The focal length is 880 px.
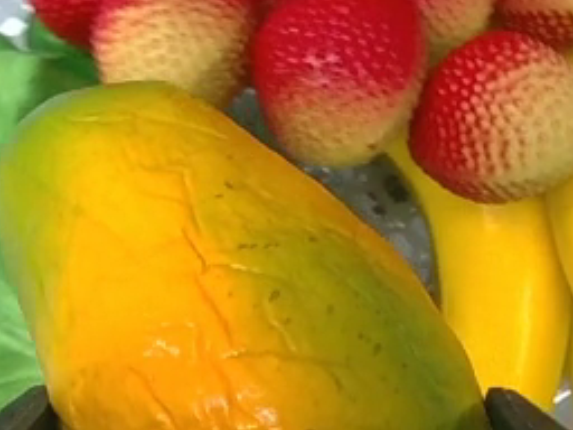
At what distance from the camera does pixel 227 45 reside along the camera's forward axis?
0.615 ft

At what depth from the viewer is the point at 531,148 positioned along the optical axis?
0.18 meters

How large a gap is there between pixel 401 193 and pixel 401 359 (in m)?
0.17

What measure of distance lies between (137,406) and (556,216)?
136 millimetres

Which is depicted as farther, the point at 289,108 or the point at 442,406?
the point at 289,108

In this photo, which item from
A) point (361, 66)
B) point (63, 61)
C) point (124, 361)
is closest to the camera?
point (124, 361)

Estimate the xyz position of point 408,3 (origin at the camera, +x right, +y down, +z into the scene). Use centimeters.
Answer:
(2.5, -4.3, 18.5)

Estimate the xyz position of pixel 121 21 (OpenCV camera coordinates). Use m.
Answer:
(-0.035, -0.040, 0.189)

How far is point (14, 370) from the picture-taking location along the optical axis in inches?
9.04

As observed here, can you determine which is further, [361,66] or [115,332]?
[361,66]

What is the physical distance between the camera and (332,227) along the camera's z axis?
0.13m

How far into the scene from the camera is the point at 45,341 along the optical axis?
0.13 meters

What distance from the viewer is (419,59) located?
183 millimetres

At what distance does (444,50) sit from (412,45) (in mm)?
17

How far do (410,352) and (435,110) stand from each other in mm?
79

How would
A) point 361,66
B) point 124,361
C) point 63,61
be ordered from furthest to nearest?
point 63,61
point 361,66
point 124,361

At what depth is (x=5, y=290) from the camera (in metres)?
0.22

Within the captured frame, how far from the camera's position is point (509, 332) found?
0.732 ft

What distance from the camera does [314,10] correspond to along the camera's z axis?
0.18m

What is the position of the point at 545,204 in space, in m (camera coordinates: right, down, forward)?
(0.065, -0.002, 0.222)

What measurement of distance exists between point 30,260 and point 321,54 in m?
0.07

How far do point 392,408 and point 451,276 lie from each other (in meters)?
0.12

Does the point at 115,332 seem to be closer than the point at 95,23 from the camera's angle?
Yes
